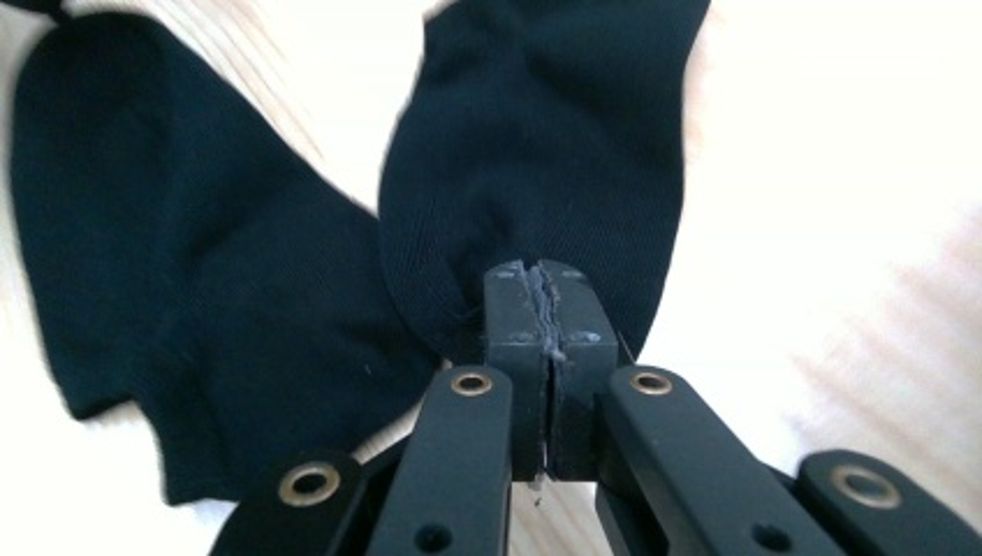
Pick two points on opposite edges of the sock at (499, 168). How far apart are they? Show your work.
Real size ≈ 8.4 cm
Edge pixels: (390, 155), (682, 192)
Size in the image = √((682 - 390)² + (192 - 155)²) = 294 px
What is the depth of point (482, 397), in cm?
6.8
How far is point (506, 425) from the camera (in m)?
0.062
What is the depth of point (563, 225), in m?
0.117
